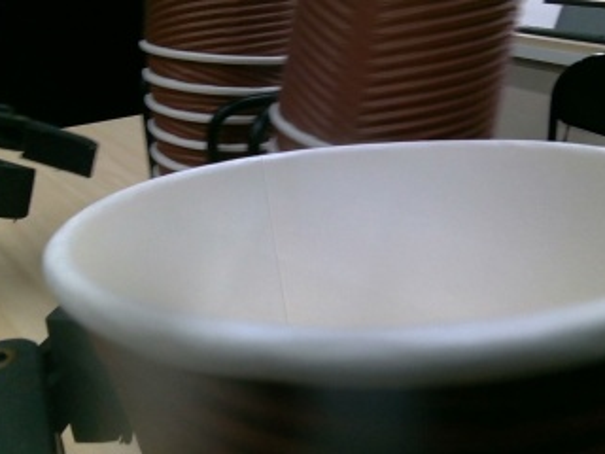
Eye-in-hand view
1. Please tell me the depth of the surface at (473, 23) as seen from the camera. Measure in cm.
11.6 cm
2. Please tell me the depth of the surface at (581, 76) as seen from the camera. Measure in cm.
85.5 cm
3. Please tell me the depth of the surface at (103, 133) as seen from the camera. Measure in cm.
49.0 cm
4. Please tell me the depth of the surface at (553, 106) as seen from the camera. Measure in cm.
95.3 cm
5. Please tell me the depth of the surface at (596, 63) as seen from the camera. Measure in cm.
81.5 cm
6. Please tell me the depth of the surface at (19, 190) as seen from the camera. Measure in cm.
17.5 cm
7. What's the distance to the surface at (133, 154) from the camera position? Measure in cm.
44.3 cm
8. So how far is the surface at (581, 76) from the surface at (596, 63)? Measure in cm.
4.2 cm
